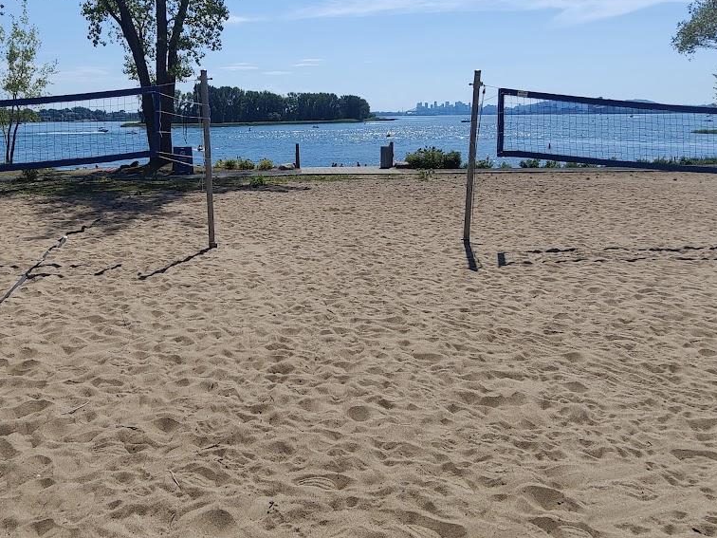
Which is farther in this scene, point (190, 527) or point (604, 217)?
point (604, 217)

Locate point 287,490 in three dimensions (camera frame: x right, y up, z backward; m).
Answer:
(-0.37, -1.04, -3.07)

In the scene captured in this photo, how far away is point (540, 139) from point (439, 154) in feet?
9.78

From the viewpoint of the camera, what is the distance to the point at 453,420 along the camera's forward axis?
379 cm

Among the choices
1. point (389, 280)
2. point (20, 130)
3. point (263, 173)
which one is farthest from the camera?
point (20, 130)

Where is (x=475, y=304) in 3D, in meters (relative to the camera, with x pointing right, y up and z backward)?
(1.03, -0.28, -5.85)

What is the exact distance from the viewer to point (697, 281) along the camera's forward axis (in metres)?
6.72

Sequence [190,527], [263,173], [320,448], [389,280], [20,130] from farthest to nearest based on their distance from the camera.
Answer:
[20,130] → [263,173] → [389,280] → [320,448] → [190,527]

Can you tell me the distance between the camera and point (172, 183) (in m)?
14.9

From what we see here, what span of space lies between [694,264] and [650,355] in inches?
125

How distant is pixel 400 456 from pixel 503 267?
13.8 ft

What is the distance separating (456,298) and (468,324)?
0.72 m

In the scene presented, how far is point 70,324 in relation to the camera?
4.96 metres

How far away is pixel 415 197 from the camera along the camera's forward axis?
504 inches

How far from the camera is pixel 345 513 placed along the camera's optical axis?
2.93 metres

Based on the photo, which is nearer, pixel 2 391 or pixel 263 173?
pixel 2 391

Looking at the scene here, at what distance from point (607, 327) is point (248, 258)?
3925 millimetres

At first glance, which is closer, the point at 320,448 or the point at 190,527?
the point at 190,527

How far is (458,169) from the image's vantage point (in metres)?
19.7

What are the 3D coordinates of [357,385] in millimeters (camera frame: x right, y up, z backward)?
(-43, -737, -4142)

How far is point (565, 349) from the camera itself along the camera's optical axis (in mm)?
4895

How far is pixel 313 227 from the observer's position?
369 inches

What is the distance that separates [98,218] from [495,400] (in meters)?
8.01
